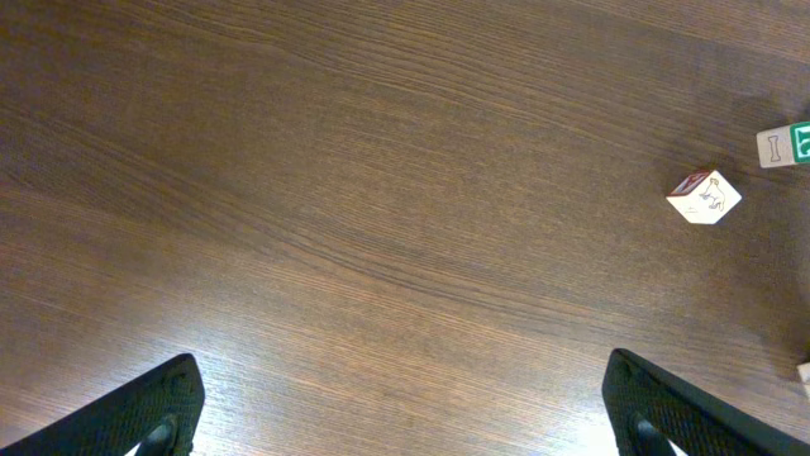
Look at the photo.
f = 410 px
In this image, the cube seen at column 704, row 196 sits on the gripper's right.
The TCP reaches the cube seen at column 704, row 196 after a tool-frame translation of 9.0 inches to the right, 1.7 inches down and 8.7 inches forward.
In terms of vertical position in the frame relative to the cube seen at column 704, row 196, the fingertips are further down.
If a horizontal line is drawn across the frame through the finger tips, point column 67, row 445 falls below it.
